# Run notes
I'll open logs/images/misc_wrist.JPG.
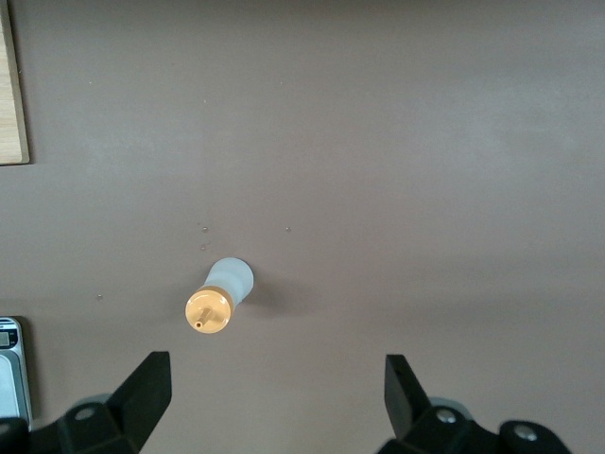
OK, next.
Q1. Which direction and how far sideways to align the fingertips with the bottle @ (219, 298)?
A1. 85 mm to the left.

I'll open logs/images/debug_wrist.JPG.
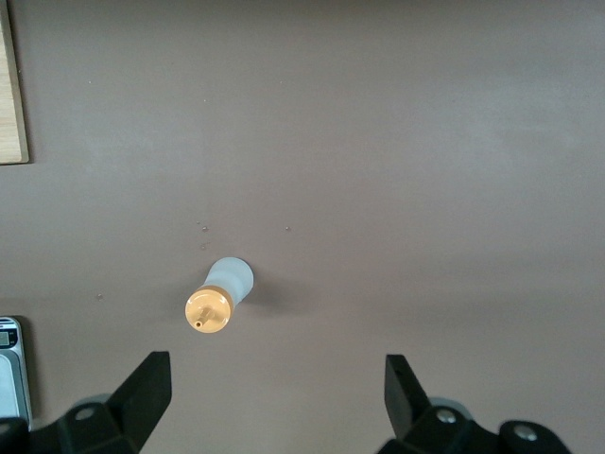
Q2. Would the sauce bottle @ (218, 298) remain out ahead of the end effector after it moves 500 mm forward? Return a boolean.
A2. False

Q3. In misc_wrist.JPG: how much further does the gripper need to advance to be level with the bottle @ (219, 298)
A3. 257 mm.

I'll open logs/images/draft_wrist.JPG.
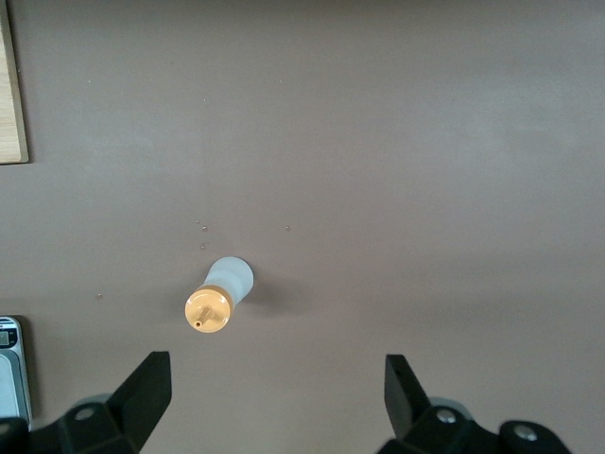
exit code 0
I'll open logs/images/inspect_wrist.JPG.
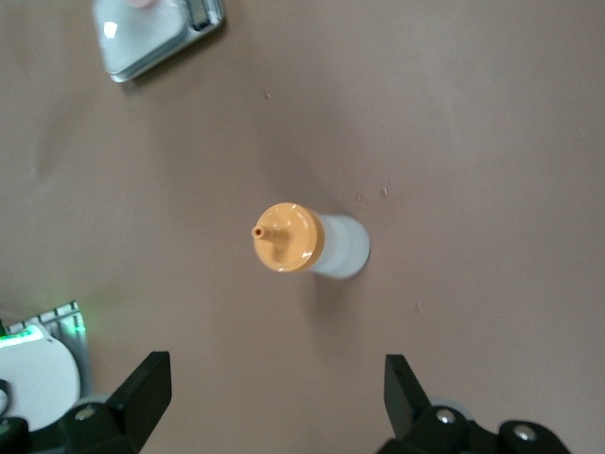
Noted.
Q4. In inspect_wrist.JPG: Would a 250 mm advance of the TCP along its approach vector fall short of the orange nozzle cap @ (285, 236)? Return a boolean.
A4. False

